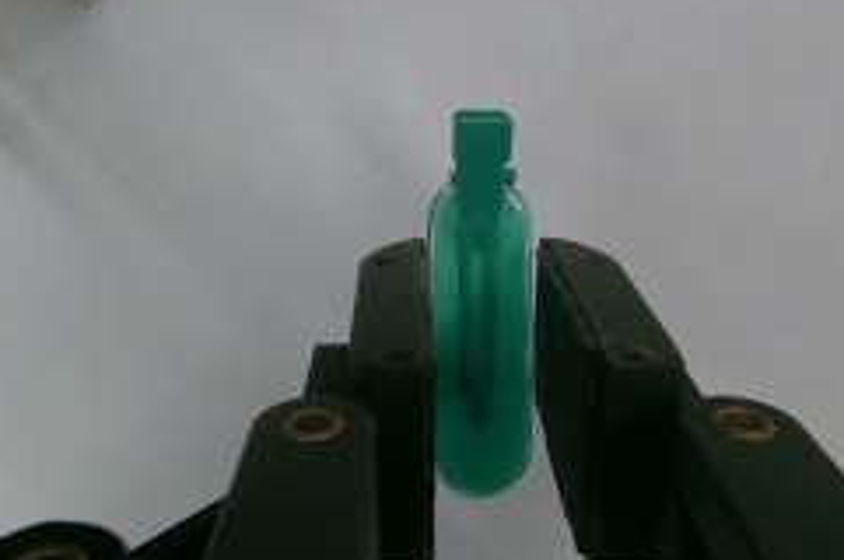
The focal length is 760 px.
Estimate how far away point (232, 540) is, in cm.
5.7
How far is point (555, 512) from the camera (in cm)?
14.4
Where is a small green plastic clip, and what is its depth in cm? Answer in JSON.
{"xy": [478, 215], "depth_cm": 9.5}
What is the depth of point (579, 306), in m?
0.087
